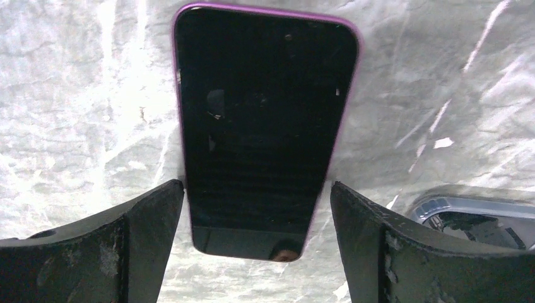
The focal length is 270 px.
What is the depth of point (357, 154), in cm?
13.9
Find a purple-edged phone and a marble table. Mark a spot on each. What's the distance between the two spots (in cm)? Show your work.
Purple-edged phone: at (265, 132), depth ≈ 12.9 cm
Marble table: at (76, 113), depth ≈ 13.0 cm
Offset in the image plane ≈ 9.2 cm
Depth offset = 13.0 - 12.9 = 0.1 cm
Distance = √(offset in the image plane² + depth offset²) = √(9.2² + 0.1²) = 9.2 cm
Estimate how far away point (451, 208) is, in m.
0.143
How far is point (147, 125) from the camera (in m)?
0.133
